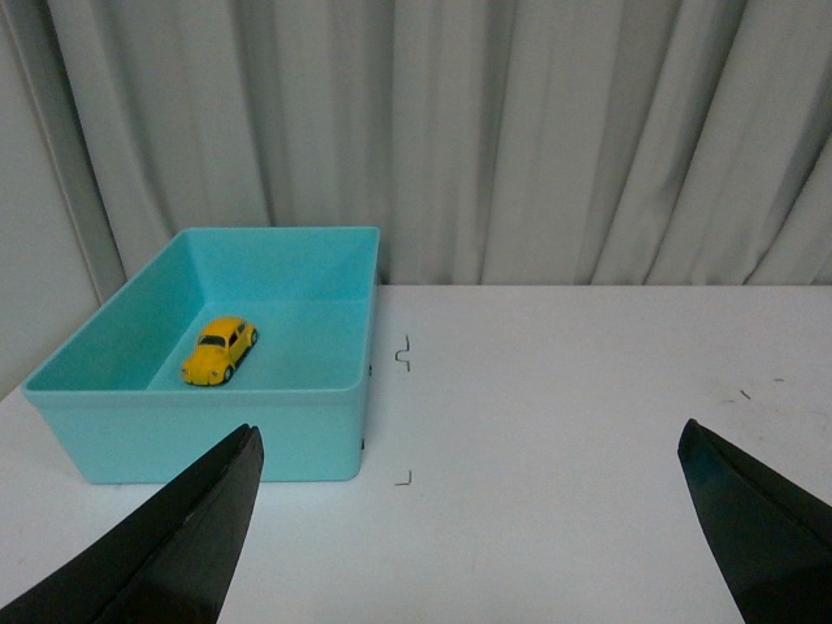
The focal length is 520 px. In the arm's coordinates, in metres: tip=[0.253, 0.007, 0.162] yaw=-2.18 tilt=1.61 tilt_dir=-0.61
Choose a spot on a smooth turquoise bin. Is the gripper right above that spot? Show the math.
Smooth turquoise bin: pixel (326, 416)
Going straight down, the gripper lands: below the image
Gap right in the image: about -0.066 m
Gap up in the image: about 0.209 m
Image right, in the arm's axes = (cos(yaw), sin(yaw)) = (cos(-2.18), sin(-2.18)) = (-0.572, -0.820)
Image up, in the arm's axes = (-sin(yaw), cos(yaw)) = (0.820, -0.572)
Move = gap right * image right + gap up * image up = -0.066 * (-0.572, -0.820) + 0.209 * (0.820, -0.572) = (0.209, -0.065) m
New position = tip + move = (0.253, 0.007) + (0.209, -0.065) = (0.462, -0.058) m
Length of the move = sqrt(0.209^2 + (-0.065)^2) = 0.219 m
Lined up (within 0.02 m)? 0.219 >= 0.02, so no
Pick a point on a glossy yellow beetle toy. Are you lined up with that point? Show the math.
Glossy yellow beetle toy: pixel (217, 351)
Going straight down, the gripper lands: below the image
Gap right in the image: about -0.193 m
Gap up in the image: about 0.348 m
Image right, in the arm's axes = (cos(yaw), sin(yaw)) = (cos(-2.18), sin(-2.18)) = (-0.572, -0.820)
Image up, in the arm's axes = (-sin(yaw), cos(yaw)) = (0.820, -0.572)
Move = gap right * image right + gap up * image up = -0.193 * (-0.572, -0.820) + 0.348 * (0.820, -0.572) = (0.396, -0.041) m
New position = tip + move = (0.253, 0.007) + (0.396, -0.041) = (0.649, -0.034) m
Length of the move = sqrt(0.396^2 + (-0.041)^2) = 0.398 m
Lined up (within 0.02 m)? 0.398 >= 0.02, so no
